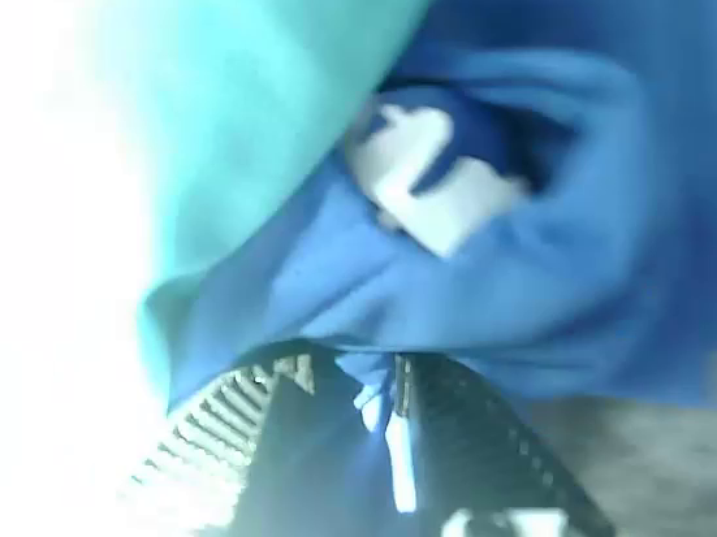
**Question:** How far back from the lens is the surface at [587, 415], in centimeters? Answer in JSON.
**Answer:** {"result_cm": 15.9}

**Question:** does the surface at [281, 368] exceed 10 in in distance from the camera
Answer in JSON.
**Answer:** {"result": false}

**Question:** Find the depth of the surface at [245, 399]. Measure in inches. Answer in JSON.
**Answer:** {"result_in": 4.2}

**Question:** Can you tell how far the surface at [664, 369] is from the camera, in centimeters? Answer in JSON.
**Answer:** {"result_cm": 13.5}

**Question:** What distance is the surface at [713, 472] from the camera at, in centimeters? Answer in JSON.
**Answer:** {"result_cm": 15.5}

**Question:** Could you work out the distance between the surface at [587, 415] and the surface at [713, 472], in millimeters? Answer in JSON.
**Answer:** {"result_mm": 34}

